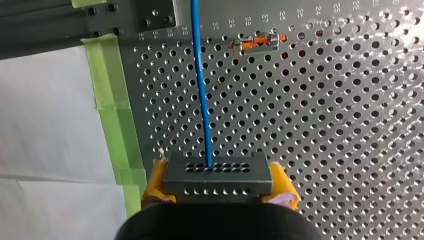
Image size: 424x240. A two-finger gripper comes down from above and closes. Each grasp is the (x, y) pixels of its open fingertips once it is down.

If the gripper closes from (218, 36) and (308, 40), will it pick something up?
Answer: Yes

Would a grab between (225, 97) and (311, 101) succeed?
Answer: No

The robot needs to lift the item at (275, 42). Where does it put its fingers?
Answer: [[261, 60], [262, 19]]

